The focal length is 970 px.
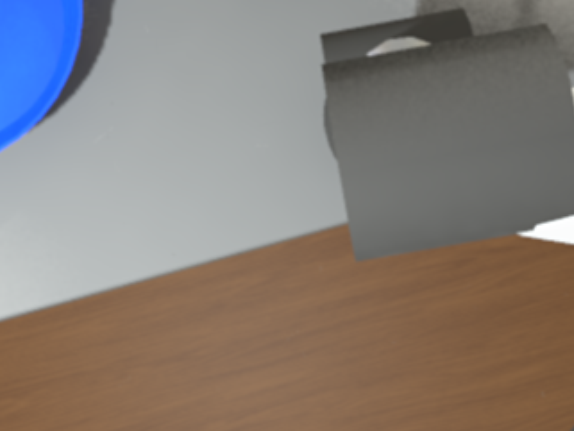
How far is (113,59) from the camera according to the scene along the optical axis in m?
0.776

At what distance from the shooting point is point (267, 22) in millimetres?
768

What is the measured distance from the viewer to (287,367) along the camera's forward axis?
1.595m

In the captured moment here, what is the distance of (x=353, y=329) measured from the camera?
159.0 cm

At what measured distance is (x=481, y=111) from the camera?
360mm

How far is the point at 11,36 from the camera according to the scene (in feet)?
2.561

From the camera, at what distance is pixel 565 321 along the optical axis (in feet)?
5.124

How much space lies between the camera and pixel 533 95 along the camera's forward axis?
0.359m

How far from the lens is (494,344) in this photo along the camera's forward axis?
5.148ft
